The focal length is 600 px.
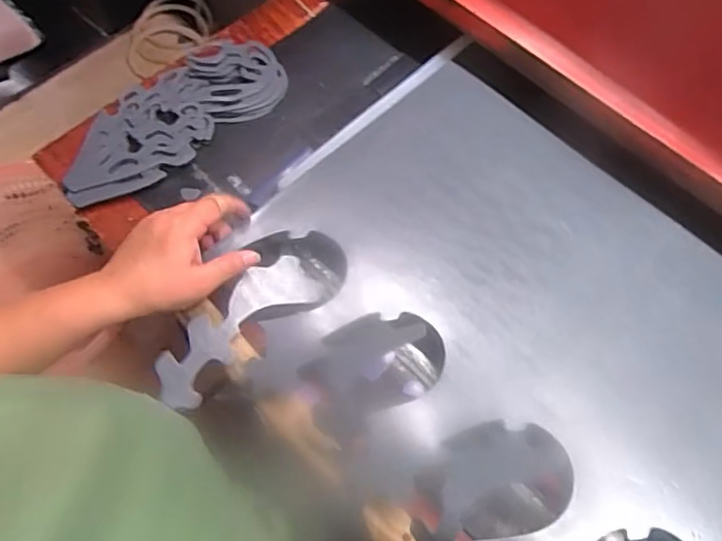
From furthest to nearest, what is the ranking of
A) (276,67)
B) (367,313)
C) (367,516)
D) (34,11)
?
(34,11) > (276,67) > (367,313) > (367,516)

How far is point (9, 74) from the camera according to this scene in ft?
4.025

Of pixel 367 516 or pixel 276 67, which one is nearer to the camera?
pixel 367 516

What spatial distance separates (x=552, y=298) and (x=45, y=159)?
52.6 cm

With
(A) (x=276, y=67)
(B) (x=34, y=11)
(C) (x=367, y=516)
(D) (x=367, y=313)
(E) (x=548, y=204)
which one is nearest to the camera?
(C) (x=367, y=516)

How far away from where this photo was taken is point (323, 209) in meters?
0.553

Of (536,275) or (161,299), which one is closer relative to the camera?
(161,299)

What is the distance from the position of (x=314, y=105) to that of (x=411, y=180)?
161 mm

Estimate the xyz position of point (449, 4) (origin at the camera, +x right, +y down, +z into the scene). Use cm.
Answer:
(8.7, -26.2, 59.0)

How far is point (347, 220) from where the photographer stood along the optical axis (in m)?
0.549

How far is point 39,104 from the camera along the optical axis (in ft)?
3.406

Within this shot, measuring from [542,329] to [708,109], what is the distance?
0.450 meters

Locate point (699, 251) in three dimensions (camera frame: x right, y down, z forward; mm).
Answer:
(308, -17, 546)

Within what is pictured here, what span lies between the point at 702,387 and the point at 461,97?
353mm

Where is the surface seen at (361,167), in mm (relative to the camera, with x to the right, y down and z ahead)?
(0, -99, 578)

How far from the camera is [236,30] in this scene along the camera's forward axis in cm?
70.8

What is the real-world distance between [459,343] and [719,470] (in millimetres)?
223

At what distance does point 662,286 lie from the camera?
53.5cm

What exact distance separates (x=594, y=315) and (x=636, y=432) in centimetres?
10.1

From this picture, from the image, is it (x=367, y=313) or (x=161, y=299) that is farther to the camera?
(x=367, y=313)

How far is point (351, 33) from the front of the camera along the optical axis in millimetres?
712

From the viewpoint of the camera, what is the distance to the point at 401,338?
50.7 centimetres

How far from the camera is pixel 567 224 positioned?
56.2 cm
